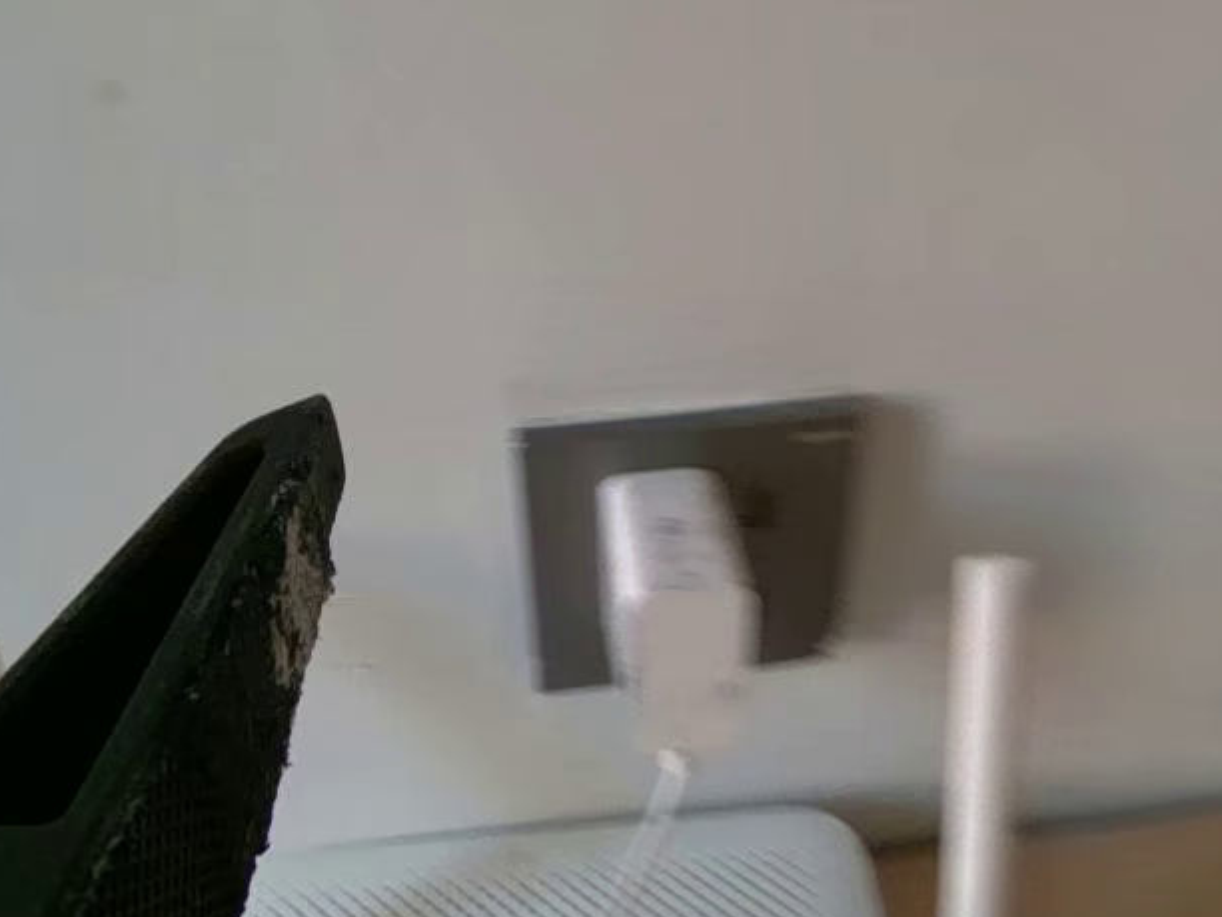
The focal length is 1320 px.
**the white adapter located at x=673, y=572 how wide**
About 35 millimetres

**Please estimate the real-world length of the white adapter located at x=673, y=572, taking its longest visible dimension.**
About 67 millimetres

